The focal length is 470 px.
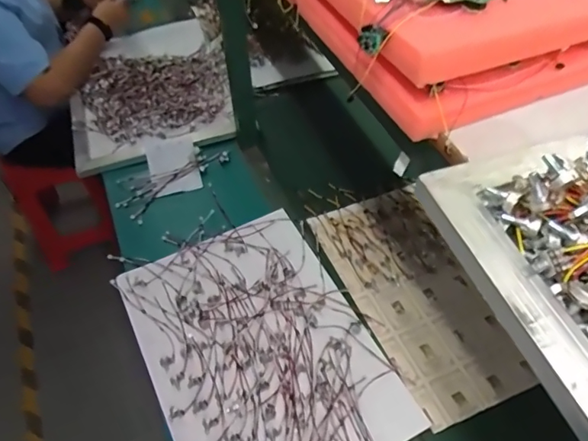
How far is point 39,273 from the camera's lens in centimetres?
171.8

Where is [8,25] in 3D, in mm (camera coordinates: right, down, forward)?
(-625, -426, 1061)

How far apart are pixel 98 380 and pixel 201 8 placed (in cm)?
133.0

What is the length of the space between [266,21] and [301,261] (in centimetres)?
79.1

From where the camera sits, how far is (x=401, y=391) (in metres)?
0.736

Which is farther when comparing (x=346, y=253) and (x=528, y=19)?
(x=346, y=253)

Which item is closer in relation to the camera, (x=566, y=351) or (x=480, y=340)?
(x=566, y=351)

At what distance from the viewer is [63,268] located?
5.604ft

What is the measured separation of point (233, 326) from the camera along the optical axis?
80.5 centimetres

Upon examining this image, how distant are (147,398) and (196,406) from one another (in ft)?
3.731

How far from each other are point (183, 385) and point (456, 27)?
630 millimetres

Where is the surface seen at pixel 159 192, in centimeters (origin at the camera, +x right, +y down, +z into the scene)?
(-28.7, -5.9, 101.7)

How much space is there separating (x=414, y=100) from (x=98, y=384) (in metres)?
1.693

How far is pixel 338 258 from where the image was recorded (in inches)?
35.86

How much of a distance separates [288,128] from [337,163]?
19.7cm

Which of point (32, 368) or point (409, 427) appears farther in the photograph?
point (32, 368)

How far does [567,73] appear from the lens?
44.2cm

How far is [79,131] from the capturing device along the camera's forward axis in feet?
3.653

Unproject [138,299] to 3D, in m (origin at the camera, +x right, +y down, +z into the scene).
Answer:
(-0.282, 0.144, 0.853)

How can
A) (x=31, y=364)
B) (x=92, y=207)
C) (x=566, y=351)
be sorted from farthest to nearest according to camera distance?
(x=92, y=207), (x=31, y=364), (x=566, y=351)

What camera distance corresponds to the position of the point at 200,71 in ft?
4.016

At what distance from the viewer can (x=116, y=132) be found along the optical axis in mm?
1122

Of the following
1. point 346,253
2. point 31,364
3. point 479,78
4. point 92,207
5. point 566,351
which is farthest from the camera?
point 92,207
